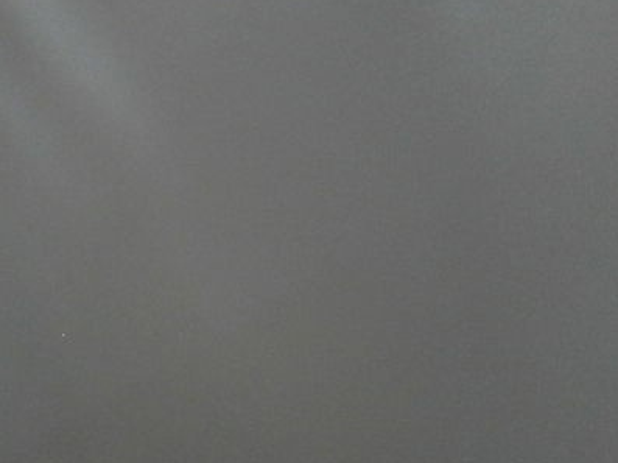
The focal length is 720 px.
### Work out how far the spot at 151,151 is from the camera's viewpoint. Report lengths in inches. Roughly is fine. Answer in JSON.
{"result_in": 16}

### depth from camera for the spot at 327,127
Report lengths in inches. Roughly is fine. Answer in JSON.
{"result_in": 16}

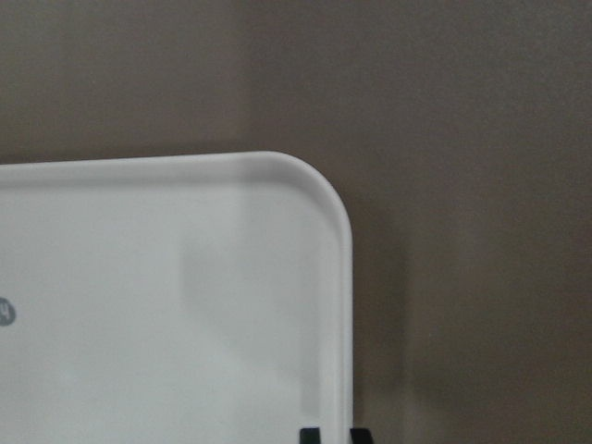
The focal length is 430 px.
### Work out how far the spot at 169,71 is from the camera's viewpoint. Report lengths in inches. Roughly is fine. Answer in JSON.
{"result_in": 8}

### depth from camera for the spot at 568,255
Report lengths in inches. Roughly is fine. Answer in JSON.
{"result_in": 6}

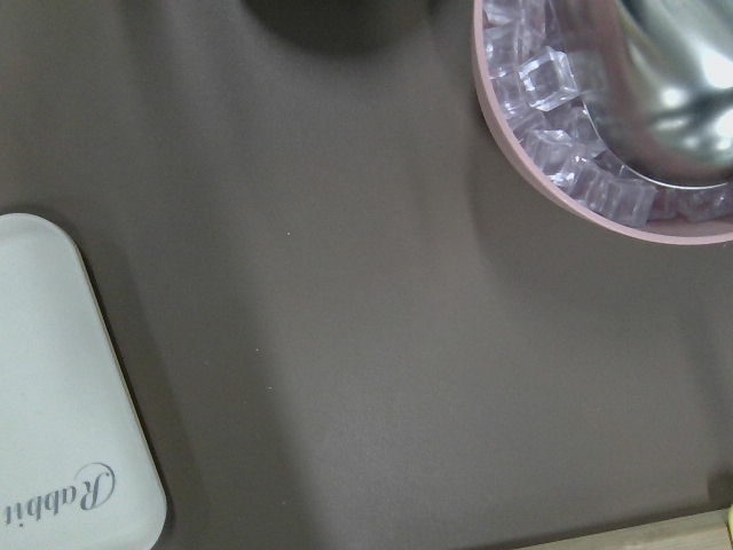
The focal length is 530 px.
### Work out how far the spot at 487,257 is from the camera's viewpoint. Report lengths in inches. Roughly is fine. Answer in JSON.
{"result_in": 13}

### depth from camera for the spot at 365,453
Report lengths in inches. Roughly is fine. Answer in JSON.
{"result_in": 13}

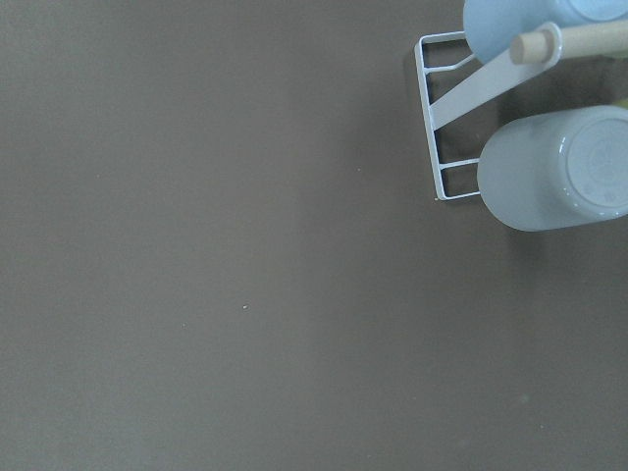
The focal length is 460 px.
### Work out how far the spot at 461,272 is from the camera's viewpoint. Report lengths in inches. Roughly is fine. Answer in JSON.
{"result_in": 15}

### depth from camera for the spot at 65,98
Report lengths in inches. Roughly is fine. Answer in JSON.
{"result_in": 14}

